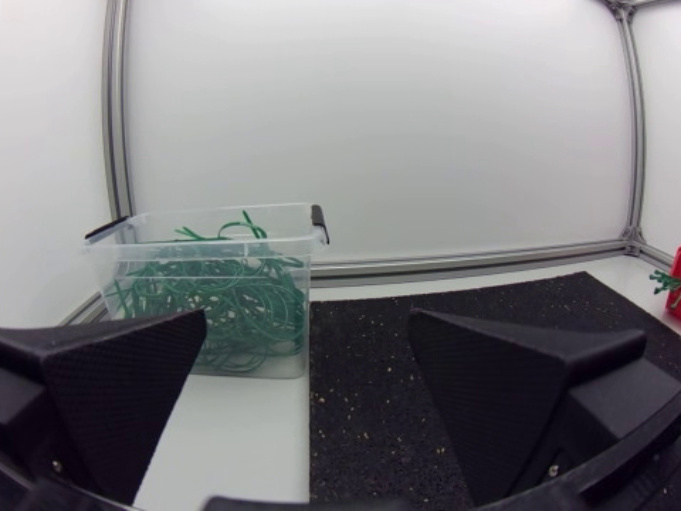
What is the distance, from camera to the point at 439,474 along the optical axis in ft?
0.700

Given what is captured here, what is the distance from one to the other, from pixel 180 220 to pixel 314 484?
398mm

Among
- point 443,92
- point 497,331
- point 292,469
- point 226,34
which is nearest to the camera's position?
point 497,331

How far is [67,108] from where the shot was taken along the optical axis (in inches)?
13.43

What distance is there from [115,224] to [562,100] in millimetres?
932

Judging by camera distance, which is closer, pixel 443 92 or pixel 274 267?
pixel 274 267

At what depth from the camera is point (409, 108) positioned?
0.555 meters

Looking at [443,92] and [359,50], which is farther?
[443,92]

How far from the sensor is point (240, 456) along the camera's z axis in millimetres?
243

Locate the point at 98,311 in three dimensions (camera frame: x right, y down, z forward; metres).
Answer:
(-0.396, 0.102, 0.419)

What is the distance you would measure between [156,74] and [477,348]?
671mm

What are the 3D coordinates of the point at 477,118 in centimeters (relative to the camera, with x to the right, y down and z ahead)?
(28.6, -27.0, 57.2)

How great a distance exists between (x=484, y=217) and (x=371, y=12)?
47.9 cm

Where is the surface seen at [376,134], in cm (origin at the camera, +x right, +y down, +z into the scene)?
(7.1, -22.4, 56.7)

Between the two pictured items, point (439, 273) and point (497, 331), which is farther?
point (439, 273)

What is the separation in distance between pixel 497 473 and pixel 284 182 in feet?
1.882

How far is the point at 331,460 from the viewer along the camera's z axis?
9.24 inches

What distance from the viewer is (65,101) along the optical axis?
13.14 inches

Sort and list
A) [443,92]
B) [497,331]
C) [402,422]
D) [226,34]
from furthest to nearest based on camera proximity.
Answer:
[443,92], [226,34], [402,422], [497,331]

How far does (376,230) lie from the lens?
0.629 metres

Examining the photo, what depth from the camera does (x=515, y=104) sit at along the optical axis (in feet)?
1.861

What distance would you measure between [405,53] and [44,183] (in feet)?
2.179

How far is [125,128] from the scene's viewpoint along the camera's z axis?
0.489m
